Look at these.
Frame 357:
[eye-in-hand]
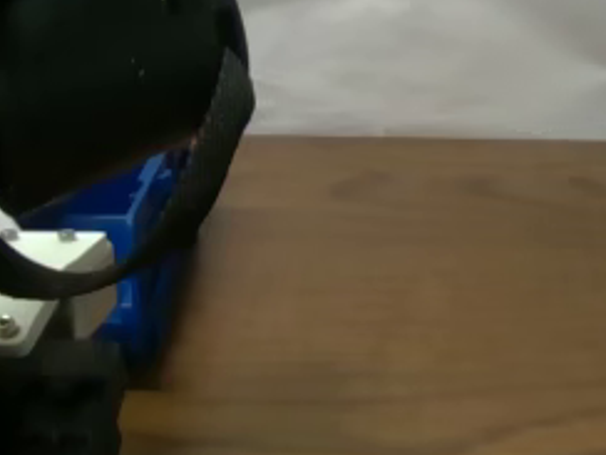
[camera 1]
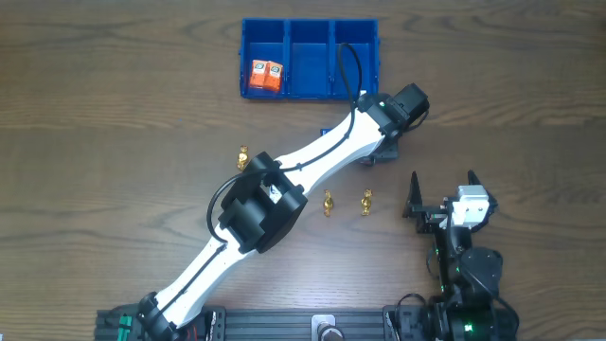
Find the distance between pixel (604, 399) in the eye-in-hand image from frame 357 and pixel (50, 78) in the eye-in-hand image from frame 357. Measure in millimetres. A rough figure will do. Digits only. 298
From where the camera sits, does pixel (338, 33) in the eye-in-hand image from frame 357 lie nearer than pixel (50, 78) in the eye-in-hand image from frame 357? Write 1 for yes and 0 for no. 0
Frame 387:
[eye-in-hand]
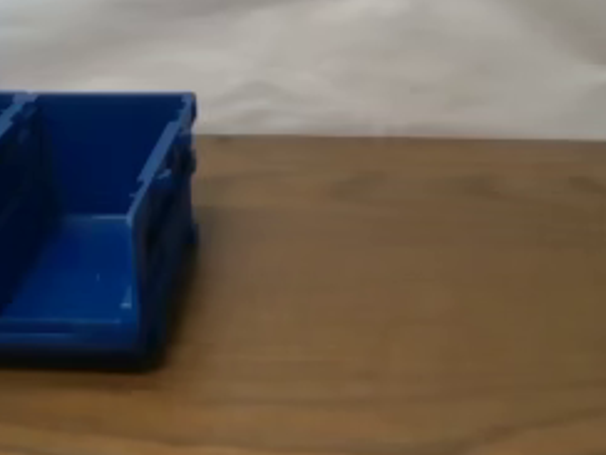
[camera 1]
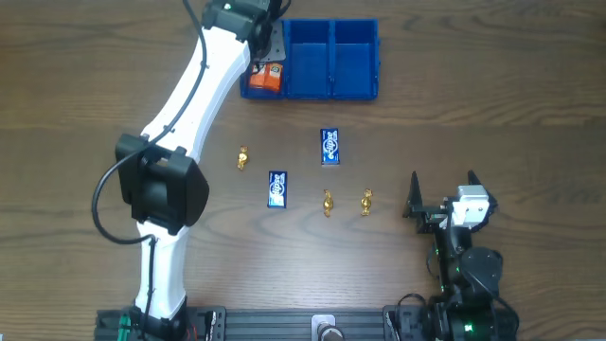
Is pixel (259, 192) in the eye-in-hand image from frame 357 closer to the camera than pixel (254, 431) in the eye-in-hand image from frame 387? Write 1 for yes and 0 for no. 0
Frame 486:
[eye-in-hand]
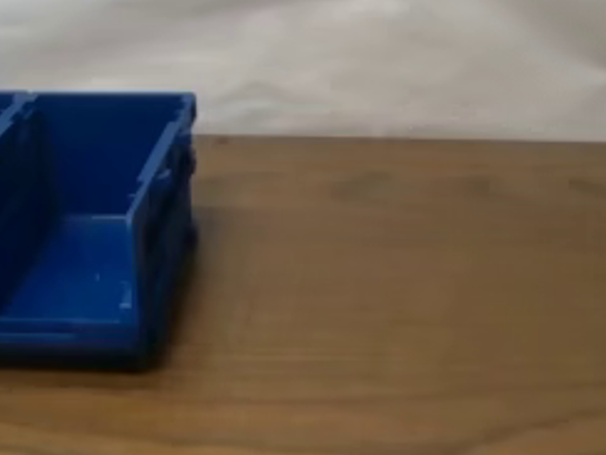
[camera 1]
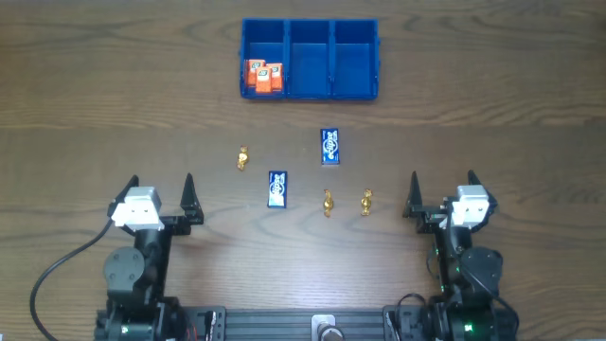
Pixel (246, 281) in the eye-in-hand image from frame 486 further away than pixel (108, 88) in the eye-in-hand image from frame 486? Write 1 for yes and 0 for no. 0
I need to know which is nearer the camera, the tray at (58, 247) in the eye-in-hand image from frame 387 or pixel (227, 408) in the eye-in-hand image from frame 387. pixel (227, 408) in the eye-in-hand image from frame 387
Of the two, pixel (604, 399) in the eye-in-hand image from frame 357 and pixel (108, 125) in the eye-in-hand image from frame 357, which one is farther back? pixel (604, 399) in the eye-in-hand image from frame 357
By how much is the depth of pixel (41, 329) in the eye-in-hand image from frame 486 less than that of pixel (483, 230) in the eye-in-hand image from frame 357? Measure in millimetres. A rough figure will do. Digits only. 138
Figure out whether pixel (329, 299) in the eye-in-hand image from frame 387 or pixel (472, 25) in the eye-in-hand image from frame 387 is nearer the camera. pixel (329, 299) in the eye-in-hand image from frame 387
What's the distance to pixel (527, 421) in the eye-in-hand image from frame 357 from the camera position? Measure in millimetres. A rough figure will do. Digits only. 352
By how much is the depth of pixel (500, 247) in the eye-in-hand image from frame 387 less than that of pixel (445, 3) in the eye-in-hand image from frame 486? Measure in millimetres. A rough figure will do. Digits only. 82
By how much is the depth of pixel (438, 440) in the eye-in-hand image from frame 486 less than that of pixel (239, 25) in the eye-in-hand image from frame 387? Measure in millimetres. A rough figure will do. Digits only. 233
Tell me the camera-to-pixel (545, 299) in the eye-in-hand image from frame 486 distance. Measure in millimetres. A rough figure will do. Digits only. 434
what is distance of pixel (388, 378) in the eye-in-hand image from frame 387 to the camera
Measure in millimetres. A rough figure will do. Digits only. 378
